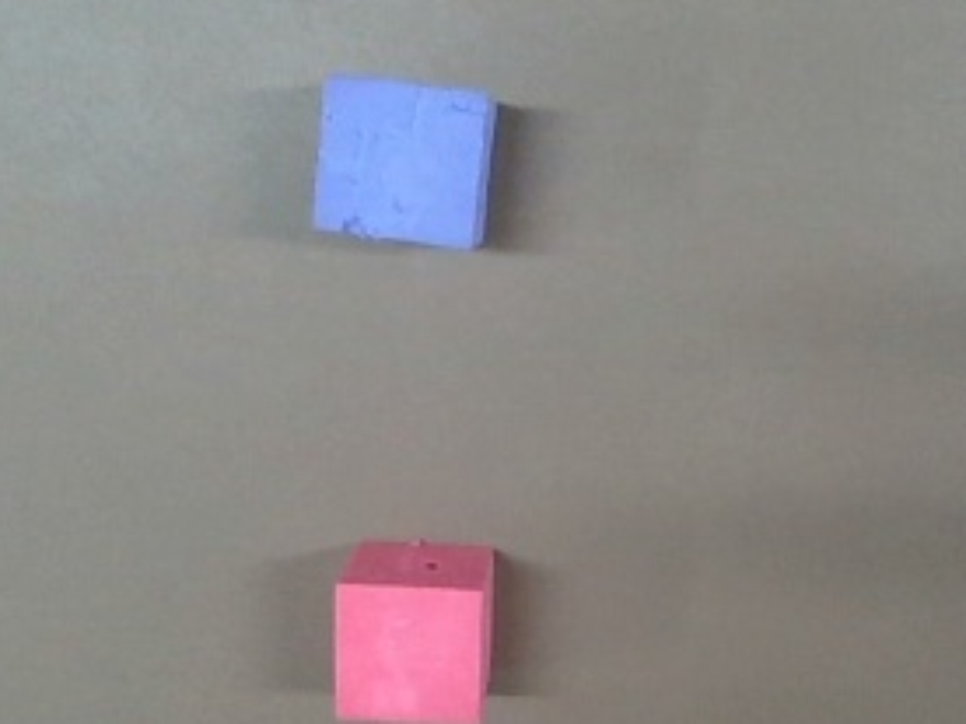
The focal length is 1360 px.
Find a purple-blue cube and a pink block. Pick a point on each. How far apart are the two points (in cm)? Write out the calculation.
Purple-blue cube: at (400, 145), depth ~ 51.0 cm
Pink block: at (407, 596), depth ~ 54.7 cm
Gap in the image plane ~ 17.4 cm
Depth gap = 54.7 - 51.0 = 3.7 cm
Total distance = sqrt(gap in the image plane**2 + depth gap**2) = sqrt(17.4**2 + 3.7**2) = 17.8 cm
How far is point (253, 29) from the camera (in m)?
0.556
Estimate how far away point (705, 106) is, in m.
0.566
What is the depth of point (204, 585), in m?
0.604
